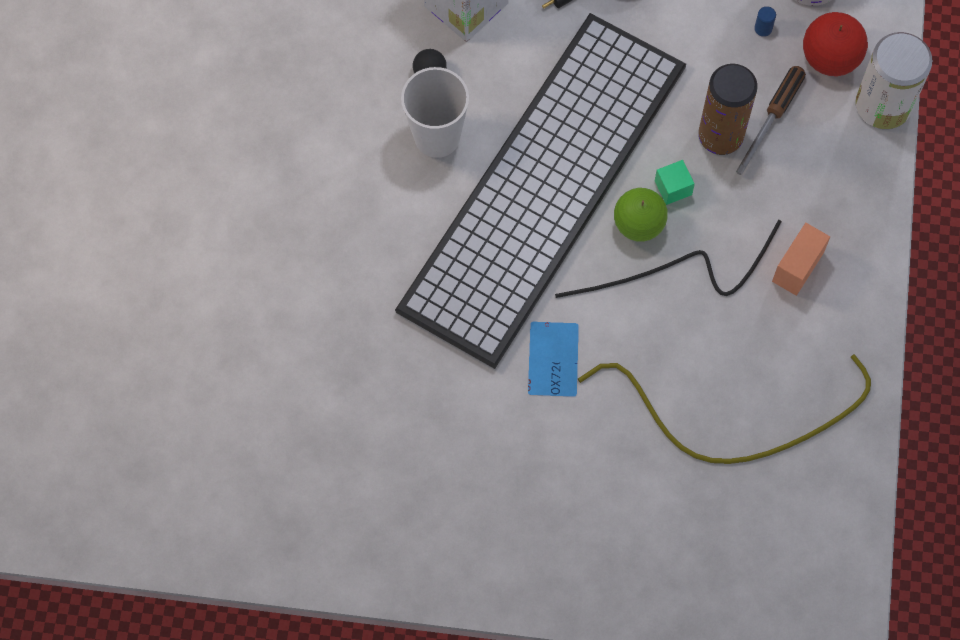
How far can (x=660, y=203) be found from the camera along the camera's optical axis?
2.298 meters

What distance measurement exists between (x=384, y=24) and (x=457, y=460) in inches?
21.33

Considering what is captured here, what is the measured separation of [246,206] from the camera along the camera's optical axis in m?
2.352

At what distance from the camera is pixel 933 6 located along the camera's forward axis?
11.374ft

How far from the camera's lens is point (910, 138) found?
93.58 inches

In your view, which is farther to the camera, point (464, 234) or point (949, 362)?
point (949, 362)

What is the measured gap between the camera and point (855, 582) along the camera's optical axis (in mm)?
2200

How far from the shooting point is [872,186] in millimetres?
2357

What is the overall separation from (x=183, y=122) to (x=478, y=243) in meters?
0.378

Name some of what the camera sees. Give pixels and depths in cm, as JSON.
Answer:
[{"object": "can", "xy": [727, 108], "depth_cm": 225.3}]

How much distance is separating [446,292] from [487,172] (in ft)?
0.503

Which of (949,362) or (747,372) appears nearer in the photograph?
(747,372)

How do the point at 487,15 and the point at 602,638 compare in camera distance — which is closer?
the point at 602,638

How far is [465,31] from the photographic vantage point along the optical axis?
2.397 meters

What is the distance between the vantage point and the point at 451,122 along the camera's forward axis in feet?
7.459

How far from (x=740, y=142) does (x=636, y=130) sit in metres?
0.120

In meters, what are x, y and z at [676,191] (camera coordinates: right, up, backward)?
(0.222, 0.145, -2.322)

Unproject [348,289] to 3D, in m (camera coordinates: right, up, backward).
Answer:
(-0.148, 0.034, -2.317)
